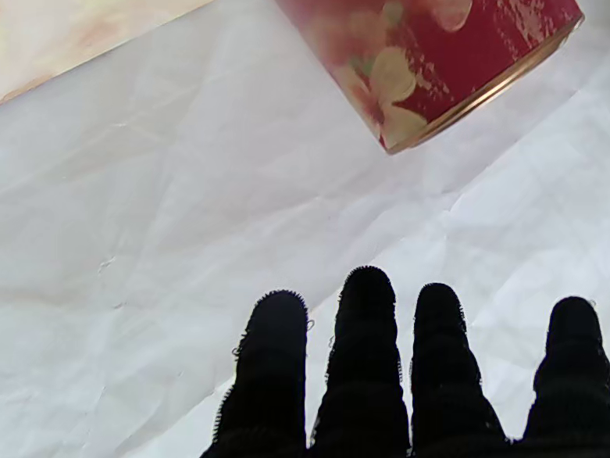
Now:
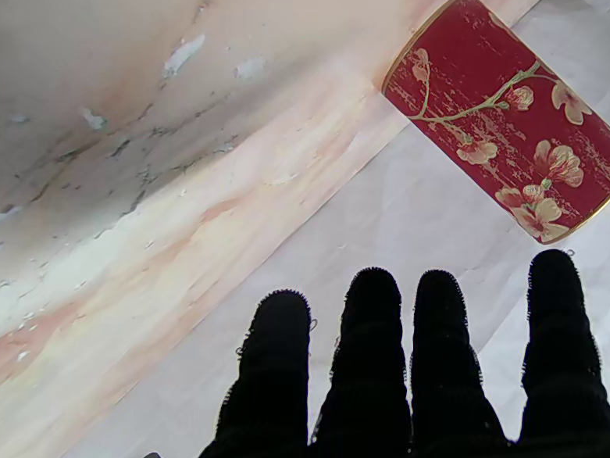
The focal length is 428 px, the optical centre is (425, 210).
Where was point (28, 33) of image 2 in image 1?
out of view
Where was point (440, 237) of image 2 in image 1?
[290, 141]
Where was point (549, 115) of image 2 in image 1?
out of view
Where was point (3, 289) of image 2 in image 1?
out of view
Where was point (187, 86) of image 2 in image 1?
out of view
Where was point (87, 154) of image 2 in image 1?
out of view
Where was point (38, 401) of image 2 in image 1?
out of view
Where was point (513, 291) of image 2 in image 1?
[381, 237]
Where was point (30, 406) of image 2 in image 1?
out of view
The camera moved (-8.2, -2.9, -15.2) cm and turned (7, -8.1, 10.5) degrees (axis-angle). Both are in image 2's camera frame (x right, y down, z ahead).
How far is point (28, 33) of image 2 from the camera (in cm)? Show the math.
Match in image 1: out of view, so can't triangulate
Estimated depth ≈ 8.4 cm
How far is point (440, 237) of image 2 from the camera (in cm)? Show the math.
Match in image 1: (290, 141)
Lens distortion: small
Without the rotation = (290, 141) rotated by (-7, 8.1, -10.5) degrees = (350, 214)
Disparity in x = 350 - 440 = -90 px
Pixels from centre = 350 - 425 = -75 px
Depth = (focal length * move right - pixels from centre * move ahead) / disparity = (428 * (-8.2) - (-75) * (-15.2)) / (-90) = (-3509.6 - 1140) / (-90) = -4649.6 / (-90) = 51.7 cm
